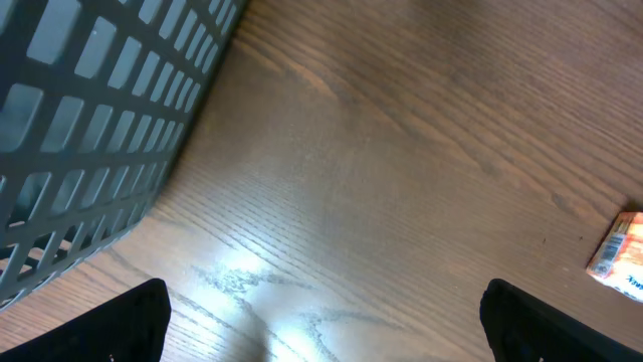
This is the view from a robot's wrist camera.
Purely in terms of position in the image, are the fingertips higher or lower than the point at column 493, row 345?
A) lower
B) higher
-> B
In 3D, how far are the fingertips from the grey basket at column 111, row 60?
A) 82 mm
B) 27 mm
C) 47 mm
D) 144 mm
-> D
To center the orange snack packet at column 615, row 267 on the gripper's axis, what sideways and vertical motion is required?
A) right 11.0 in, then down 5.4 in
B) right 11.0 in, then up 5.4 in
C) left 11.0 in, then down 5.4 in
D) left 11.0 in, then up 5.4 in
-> A
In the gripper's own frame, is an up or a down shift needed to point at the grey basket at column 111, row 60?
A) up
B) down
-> A
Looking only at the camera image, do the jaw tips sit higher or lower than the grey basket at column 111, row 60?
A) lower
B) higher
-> A
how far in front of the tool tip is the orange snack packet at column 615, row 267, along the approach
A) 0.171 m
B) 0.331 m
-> A
